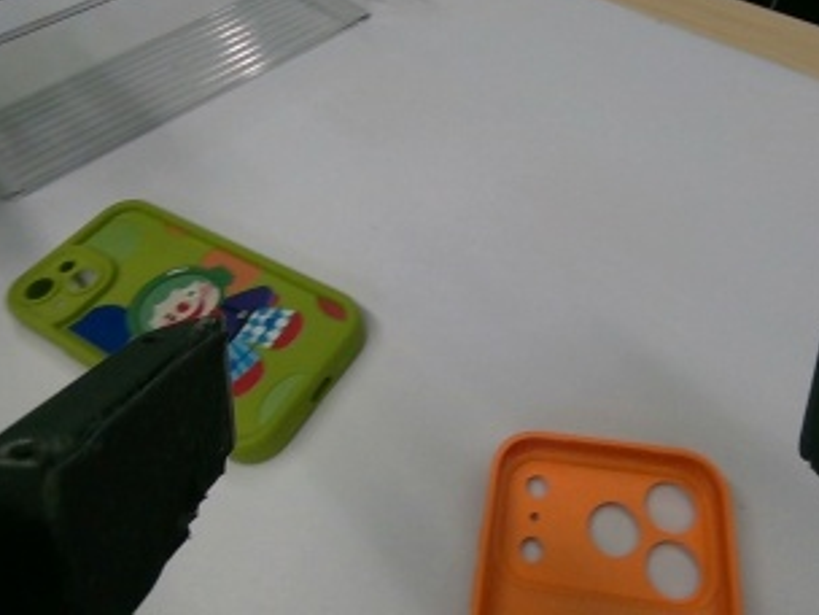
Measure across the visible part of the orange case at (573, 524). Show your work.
Real size ≈ 7.7 cm
Opposite edges: (483, 524), (731, 524)
Size in pixels = 731 - 483 = 248 px
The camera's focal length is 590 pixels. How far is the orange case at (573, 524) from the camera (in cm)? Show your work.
Distance = focal length * real size / size in pixels = 590 * 7.7 / 248 = 18.3 cm
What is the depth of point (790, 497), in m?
0.191
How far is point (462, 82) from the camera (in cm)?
34.7
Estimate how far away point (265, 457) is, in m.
0.211
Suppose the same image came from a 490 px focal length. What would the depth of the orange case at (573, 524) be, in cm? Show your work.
Distance = focal length * real size / size in pixels = 490 * 7.7 / 248 = 15.2 cm
